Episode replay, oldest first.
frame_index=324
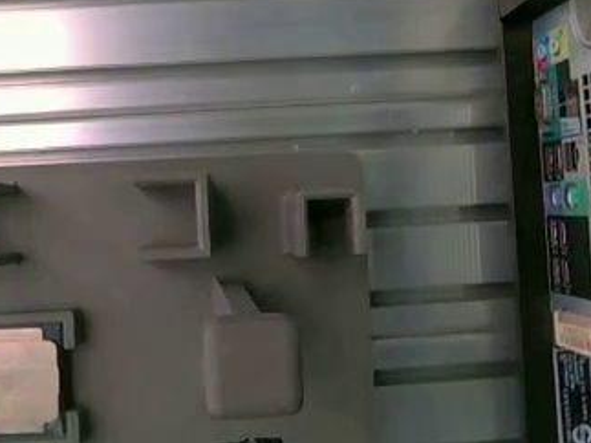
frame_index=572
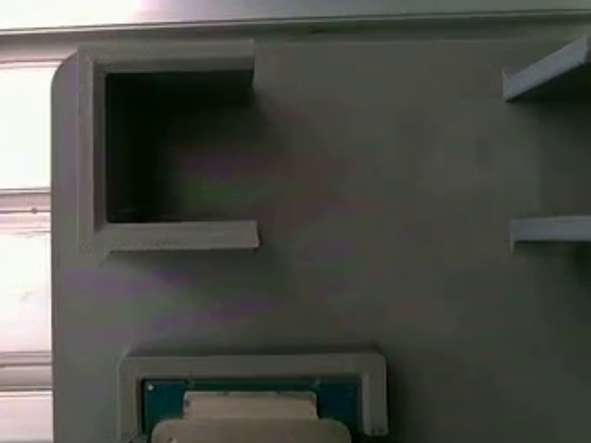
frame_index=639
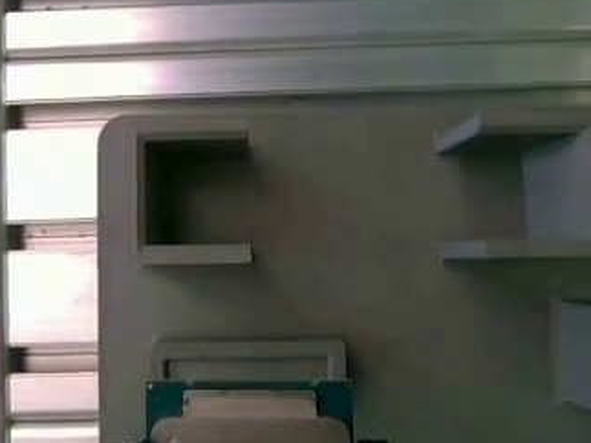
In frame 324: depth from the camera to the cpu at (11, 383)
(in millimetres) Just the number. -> 330
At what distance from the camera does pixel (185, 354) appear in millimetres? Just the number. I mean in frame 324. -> 357
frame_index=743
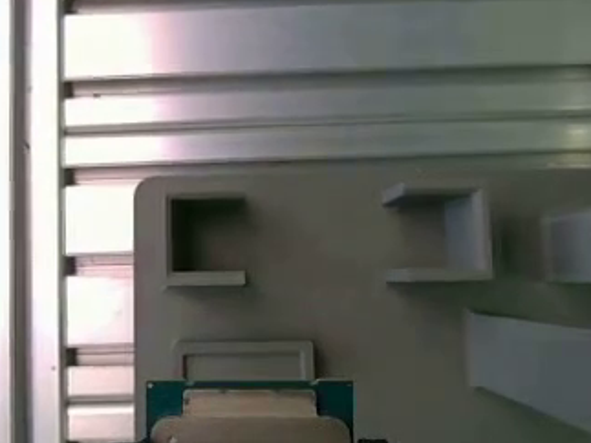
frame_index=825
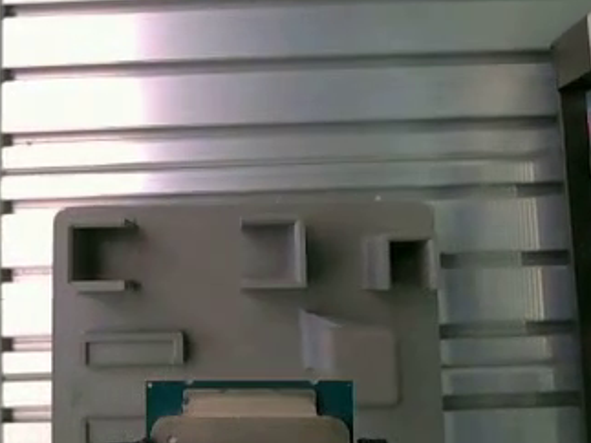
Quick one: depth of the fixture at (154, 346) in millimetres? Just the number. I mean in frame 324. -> 355
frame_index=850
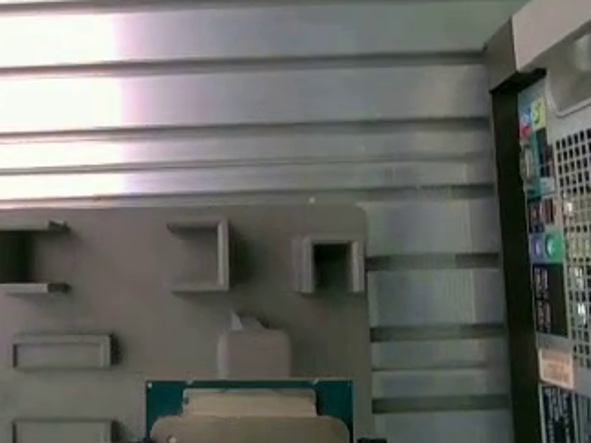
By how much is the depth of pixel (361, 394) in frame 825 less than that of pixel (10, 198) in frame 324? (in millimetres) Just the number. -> 69
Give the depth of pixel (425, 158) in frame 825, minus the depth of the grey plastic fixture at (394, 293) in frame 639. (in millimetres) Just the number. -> 201
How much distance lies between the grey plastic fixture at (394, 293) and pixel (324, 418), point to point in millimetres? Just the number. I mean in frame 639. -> 80
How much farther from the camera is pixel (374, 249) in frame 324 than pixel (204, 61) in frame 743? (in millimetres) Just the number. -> 49
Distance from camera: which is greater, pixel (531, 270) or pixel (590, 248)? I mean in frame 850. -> pixel (531, 270)
